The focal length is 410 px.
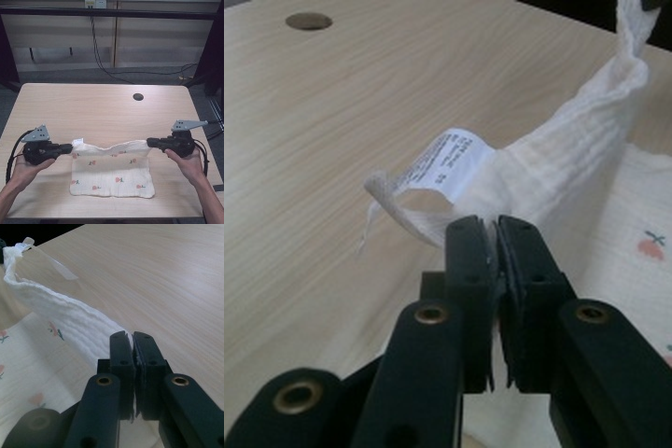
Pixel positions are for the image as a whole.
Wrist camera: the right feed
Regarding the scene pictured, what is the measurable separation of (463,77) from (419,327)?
14.24 inches

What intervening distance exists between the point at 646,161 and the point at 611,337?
0.306 metres

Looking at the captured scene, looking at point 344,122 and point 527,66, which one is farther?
point 527,66

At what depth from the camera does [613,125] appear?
0.201 metres

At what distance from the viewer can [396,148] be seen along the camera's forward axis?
0.306m

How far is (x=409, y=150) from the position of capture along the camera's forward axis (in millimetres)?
307

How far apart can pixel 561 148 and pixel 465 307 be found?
124 mm

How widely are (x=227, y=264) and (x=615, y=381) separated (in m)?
0.221

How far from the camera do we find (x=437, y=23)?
47.0 centimetres

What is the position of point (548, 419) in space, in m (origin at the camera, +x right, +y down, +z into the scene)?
(0.045, 0.089, 0.183)

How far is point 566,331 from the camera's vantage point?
0.066m

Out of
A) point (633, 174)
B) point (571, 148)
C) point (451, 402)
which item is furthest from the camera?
point (633, 174)

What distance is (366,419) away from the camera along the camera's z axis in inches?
1.97

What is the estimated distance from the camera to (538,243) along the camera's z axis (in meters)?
0.091

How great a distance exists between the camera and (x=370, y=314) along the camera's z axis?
20.9cm

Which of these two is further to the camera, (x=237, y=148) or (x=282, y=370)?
(x=237, y=148)

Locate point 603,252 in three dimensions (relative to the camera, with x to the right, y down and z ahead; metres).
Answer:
(0.099, 0.018, 0.256)
